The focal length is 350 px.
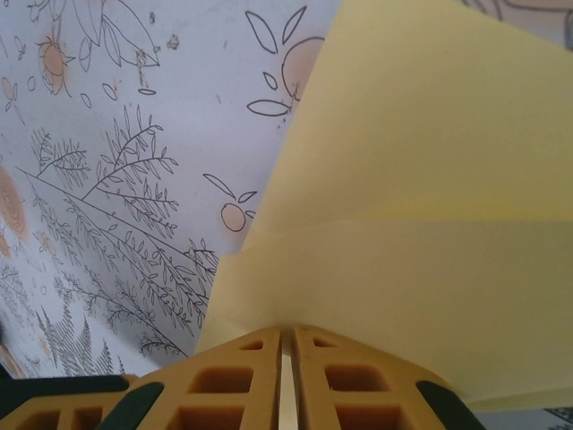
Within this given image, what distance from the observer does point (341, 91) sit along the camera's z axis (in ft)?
0.21

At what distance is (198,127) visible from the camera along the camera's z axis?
3.54 inches

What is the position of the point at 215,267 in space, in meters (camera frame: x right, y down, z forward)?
(-0.021, 0.016, 0.104)

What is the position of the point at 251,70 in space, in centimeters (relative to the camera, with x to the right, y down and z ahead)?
(-0.8, -3.1, 7.5)

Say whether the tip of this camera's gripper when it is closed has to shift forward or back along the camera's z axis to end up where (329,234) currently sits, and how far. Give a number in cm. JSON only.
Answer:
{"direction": "back", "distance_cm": 1.8}

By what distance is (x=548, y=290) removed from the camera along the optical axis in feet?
0.18

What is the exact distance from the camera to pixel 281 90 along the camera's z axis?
0.236 feet

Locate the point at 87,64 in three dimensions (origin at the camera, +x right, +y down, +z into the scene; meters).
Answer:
(-0.063, -0.047, 0.110)

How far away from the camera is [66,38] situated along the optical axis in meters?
0.11

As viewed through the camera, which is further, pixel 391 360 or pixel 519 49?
pixel 391 360

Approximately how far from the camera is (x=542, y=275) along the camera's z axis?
0.06m

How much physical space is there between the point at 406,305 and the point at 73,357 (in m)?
0.23

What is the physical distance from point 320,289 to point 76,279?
0.486ft

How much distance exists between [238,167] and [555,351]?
0.07 metres

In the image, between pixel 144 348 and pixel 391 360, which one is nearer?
pixel 391 360

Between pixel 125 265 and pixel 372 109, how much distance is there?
0.381ft

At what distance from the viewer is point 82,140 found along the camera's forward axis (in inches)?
5.00

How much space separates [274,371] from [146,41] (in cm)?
8.6

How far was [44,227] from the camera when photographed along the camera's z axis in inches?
7.01

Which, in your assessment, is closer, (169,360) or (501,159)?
(501,159)

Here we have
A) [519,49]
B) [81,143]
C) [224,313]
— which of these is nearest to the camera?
[519,49]

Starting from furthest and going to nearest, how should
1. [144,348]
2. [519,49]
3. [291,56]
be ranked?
[144,348] → [291,56] → [519,49]

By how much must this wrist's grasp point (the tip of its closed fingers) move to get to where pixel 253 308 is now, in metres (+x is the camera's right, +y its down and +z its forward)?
(-0.010, -0.009, 0.003)

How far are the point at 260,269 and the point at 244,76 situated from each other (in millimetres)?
46

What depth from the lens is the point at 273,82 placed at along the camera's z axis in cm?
7.3

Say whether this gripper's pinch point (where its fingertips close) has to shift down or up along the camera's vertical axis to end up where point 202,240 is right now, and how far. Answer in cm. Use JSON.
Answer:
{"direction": "up", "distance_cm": 2.6}

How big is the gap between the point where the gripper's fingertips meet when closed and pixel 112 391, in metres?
0.06
